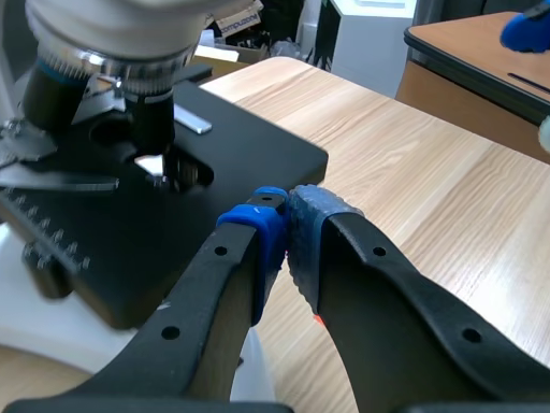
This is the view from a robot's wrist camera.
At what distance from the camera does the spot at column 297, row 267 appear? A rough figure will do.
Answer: 13 cm
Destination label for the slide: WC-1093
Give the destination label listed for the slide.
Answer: WC-1093
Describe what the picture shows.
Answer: A black gripper with blue-wrapped fingertips is held closed above a light wood-grain table, beside a microscope with a black stage.
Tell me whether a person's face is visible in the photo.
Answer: No, none is visible.
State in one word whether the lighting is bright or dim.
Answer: Bright
